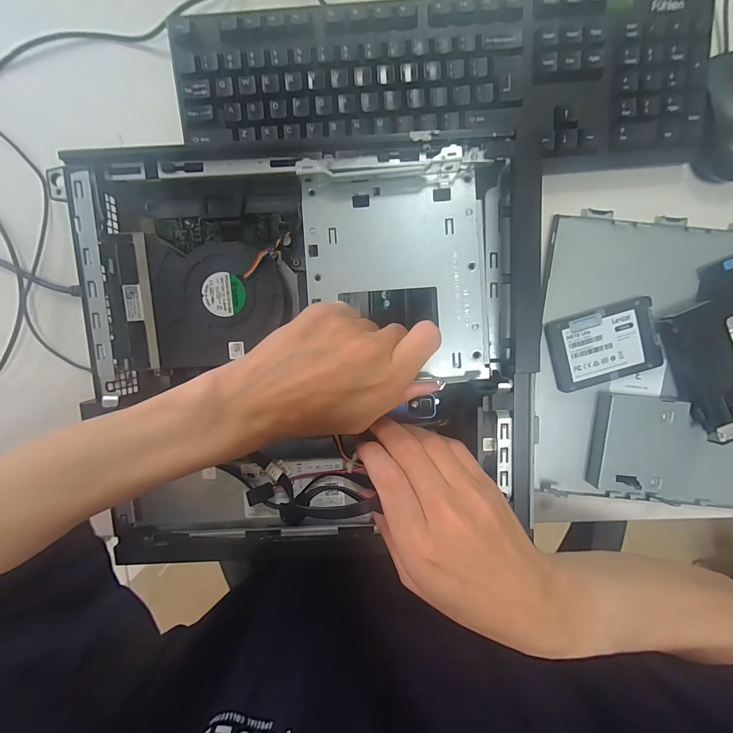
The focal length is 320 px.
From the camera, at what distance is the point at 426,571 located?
0.579 feet

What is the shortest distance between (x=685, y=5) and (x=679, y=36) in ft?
0.082

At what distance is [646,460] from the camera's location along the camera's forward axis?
0.303 metres

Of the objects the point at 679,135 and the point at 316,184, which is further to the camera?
the point at 679,135

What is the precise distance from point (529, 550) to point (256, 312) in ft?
0.795

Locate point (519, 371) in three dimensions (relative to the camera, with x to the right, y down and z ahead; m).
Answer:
(0.106, 0.003, 0.218)

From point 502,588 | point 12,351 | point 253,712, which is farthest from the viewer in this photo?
point 12,351

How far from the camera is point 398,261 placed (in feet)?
0.731

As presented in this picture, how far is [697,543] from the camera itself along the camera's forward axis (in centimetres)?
110.5

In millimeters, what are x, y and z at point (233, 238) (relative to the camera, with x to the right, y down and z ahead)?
(-122, -117, 288)

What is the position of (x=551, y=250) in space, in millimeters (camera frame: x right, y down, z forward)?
(170, -106, 289)

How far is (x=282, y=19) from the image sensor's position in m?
0.251

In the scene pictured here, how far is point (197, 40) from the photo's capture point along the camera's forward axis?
25.3 centimetres

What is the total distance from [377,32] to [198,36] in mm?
143

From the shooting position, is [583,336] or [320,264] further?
[583,336]

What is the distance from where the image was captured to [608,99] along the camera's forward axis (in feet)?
0.853

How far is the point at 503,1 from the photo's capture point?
0.814ft

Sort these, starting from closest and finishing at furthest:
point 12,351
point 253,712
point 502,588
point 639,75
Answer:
point 502,588
point 253,712
point 639,75
point 12,351

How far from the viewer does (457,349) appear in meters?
0.222

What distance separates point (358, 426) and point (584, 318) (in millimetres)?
243

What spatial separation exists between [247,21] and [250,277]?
8.25 inches

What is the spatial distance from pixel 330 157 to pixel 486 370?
178 millimetres

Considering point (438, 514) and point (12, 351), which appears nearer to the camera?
point (438, 514)
